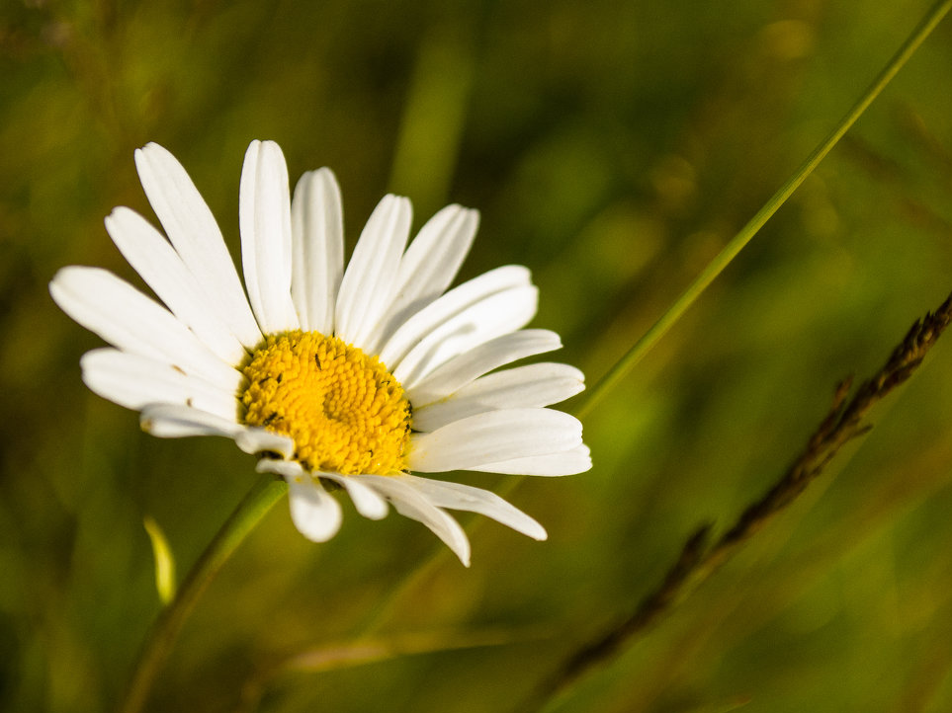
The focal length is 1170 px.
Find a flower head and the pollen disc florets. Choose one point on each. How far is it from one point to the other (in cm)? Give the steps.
Flower head: pixel (330, 350), depth: about 9.6 cm
Pollen disc florets: pixel (327, 403), depth: about 9.0 cm
Difference in the image plane: about 0.5 cm
Depth difference = 9.6 - 9.0 = 0.6 cm
Distance = sqrt(difference in the image plane^2 + depth difference^2) = sqrt(0.5^2 + 0.6^2) = 0.8 cm
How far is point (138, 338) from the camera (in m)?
0.078
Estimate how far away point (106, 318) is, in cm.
7.5
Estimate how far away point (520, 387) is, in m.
0.092
